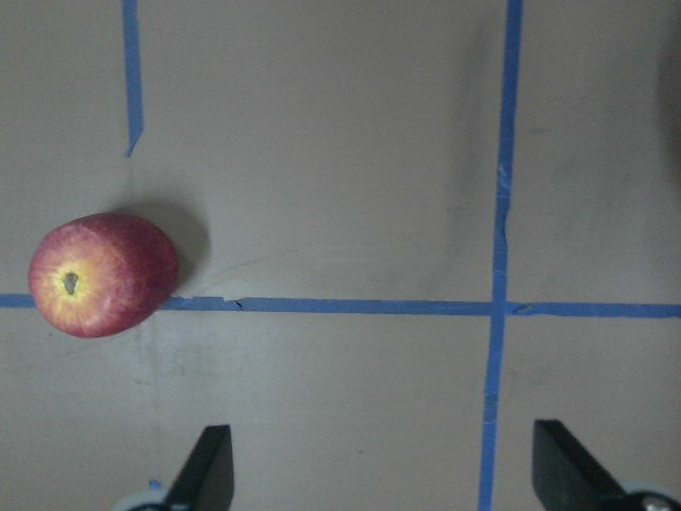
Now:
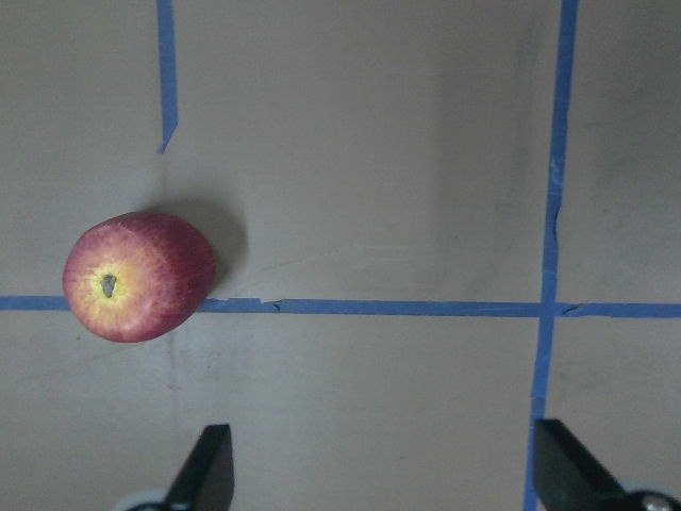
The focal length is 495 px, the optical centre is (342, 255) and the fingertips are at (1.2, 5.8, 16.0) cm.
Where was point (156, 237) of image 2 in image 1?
[116, 237]
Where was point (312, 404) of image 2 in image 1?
[274, 399]
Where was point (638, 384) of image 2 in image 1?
[587, 381]
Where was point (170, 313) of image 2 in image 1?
[128, 310]
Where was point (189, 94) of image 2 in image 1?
[154, 100]
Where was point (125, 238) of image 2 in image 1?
[85, 238]
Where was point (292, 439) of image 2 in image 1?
[255, 433]
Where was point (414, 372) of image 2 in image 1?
[372, 368]
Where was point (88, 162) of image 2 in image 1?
[58, 165]
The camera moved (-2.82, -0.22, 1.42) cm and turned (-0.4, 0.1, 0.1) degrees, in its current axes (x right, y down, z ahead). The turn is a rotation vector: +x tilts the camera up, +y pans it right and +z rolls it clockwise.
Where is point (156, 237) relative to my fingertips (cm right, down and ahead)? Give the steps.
In image 1: (116, 237)
Lens distortion: small
With the camera's turn undone = (116, 237) rotated by (0.4, -0.1, -0.1) degrees = (115, 234)
Parallax in x = 115 - 156 = -41 px
Pixels from centre = 115 - 342 = -227 px
Depth = (focal length * move right - pixels from centre * move ahead) / parallax = (495 * (-2.82) - (-227) * 1.42) / (-41) = (-1395.9 - (-322.34)) / (-41) = -1073.56 / (-41) = 26.2 cm
Right of the camera = (x - centre x) * depth / focal length = (156 - 342) * 26.2 / 495 = -9.8 cm
Down from the camera = (y - centre y) * depth / focal length = (237 - 255) * 26.2 / 495 = -1.0 cm
From the fingertips = (right, down, depth) - fingertips = (-9.8, -1.0, 26.2) - (1.2, 5.8, 16.0) = (-11.0, -6.8, 10.2) cm
Would the fingertips close on that exact spot? no
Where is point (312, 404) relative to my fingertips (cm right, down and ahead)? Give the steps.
In image 1: (274, 399)
Lens distortion: small
With the camera's turn undone = (274, 399) rotated by (0.4, -0.1, -0.1) degrees = (274, 395)
Parallax in x = 274 - 312 = -38 px
Pixels from centre = 274 - 342 = -68 px
Depth = (focal length * move right - pixels from centre * move ahead) / parallax = (495 * (-2.82) - (-68) * 1.42) / (-38) = (-1395.9 - (-96.56)) / (-38) = -1299.34 / (-38) = 34.2 cm
Right of the camera = (x - centre x) * depth / focal length = (312 - 342) * 34.2 / 495 = -2.1 cm
Down from the camera = (y - centre y) * depth / focal length = (404 - 255) * 34.2 / 495 = 10.3 cm
From the fingertips = (right, down, depth) - fingertips = (-2.1, 10.3, 34.2) - (1.2, 5.8, 16.0) = (-3.3, 4.5, 18.2) cm
Would the fingertips close on that exact spot? no
